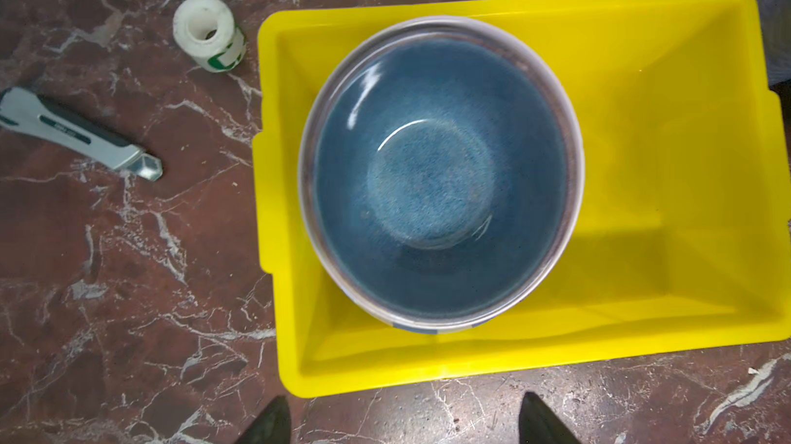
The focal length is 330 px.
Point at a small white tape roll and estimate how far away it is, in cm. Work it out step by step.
Position in the image: (208, 34)
Edge pixels: (188, 54), (231, 12)
Apparent span = √((231 - 188)² + (54 - 12)²) = 60 px
Actual span ≈ 5.2 cm
Depth = focal length · actual span / apparent span = 330 · 5.2 / 60 = 28.6 cm
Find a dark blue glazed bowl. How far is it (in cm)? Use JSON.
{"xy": [442, 172], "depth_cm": 22.5}
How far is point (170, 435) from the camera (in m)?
0.302
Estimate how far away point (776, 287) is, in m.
0.236
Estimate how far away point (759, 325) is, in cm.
23.1
